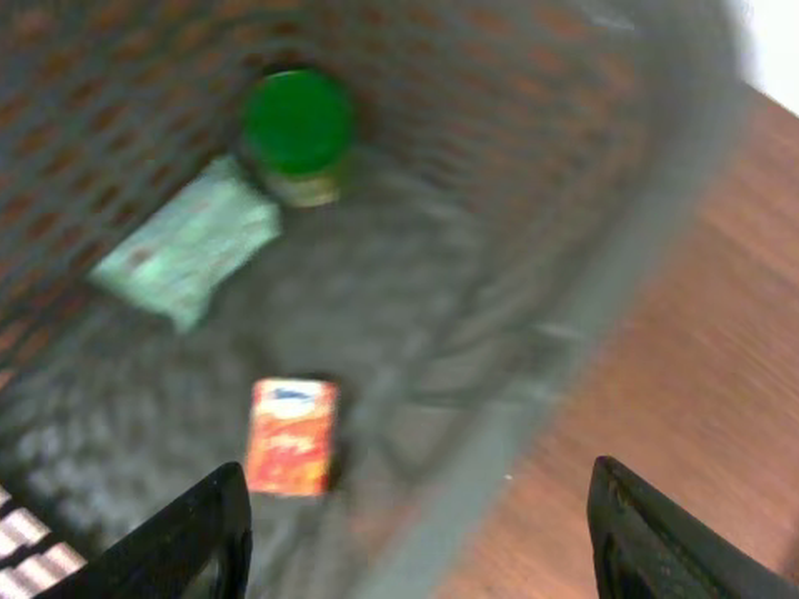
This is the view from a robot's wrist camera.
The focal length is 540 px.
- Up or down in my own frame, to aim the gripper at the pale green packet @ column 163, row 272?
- Down
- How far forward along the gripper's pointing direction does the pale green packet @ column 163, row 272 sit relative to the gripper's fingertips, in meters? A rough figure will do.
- 0.28 meters
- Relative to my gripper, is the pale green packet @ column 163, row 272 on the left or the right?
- Left
